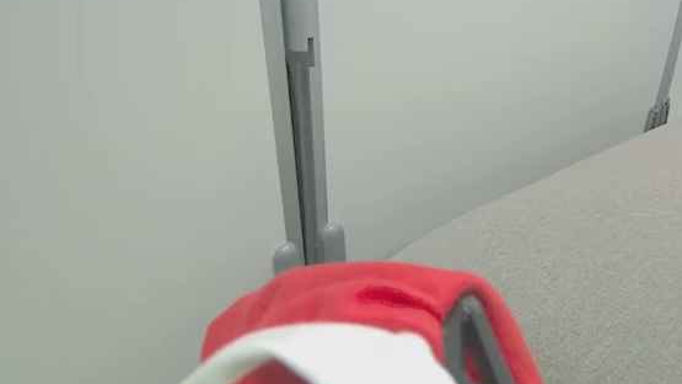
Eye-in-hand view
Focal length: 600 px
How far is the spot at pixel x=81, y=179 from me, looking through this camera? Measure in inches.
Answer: Maybe 25.4in.
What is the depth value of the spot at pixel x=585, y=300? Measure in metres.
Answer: Around 0.488m.
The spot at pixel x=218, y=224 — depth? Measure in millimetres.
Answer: The depth is 764mm.
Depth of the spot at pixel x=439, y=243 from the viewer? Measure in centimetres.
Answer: Roughly 62.7cm from the viewpoint.
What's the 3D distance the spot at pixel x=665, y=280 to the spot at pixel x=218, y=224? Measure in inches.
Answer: Close to 20.2in.
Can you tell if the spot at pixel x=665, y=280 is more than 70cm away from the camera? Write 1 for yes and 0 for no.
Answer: 0
